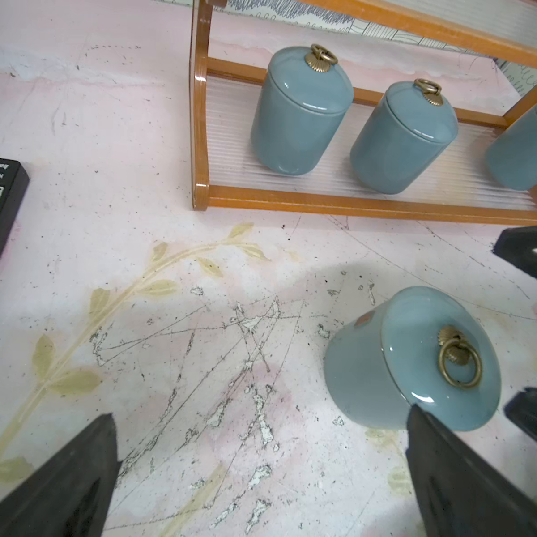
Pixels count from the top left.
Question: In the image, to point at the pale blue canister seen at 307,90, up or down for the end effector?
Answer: up

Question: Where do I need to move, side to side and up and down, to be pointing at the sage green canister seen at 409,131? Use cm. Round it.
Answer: right: 13 / up: 6

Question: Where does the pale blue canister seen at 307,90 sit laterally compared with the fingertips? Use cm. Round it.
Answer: right: 3

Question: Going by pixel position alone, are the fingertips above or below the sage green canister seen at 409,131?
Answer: below

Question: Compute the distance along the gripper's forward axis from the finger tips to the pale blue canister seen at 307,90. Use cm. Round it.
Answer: 20

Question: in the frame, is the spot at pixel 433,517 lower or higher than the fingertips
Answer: lower

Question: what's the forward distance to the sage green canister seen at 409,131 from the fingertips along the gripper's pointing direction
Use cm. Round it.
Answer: 22

